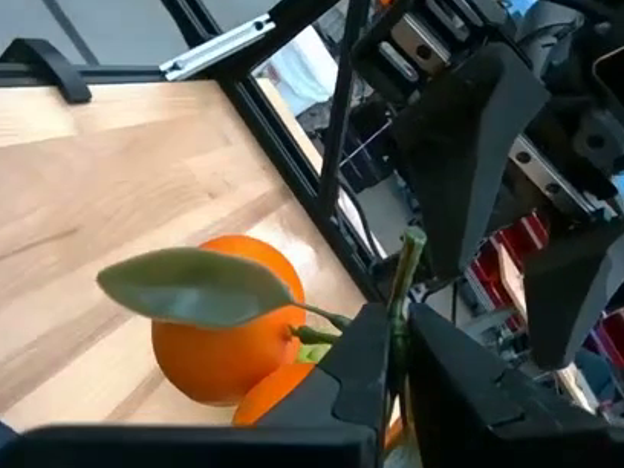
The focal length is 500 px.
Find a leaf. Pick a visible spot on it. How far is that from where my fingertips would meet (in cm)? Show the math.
Where the fingertips would meet: at (392, 321), depth ≈ 10.9 cm
Leaf: at (195, 286), depth ≈ 10.6 cm
Ahead = object depth − fingertip depth = 10.6 − 10.9 = -0.3 cm
Right of the fingertips ≈ -4.3 cm
Down from the fingertips ≈ -0.8 cm
Distance = √(ahead² + right² + down²) = √((-0.3)² + (-4.3)² + (-0.8)²) = 4.4 cm
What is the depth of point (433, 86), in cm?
18.6
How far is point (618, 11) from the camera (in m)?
0.183
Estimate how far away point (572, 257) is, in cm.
20.2
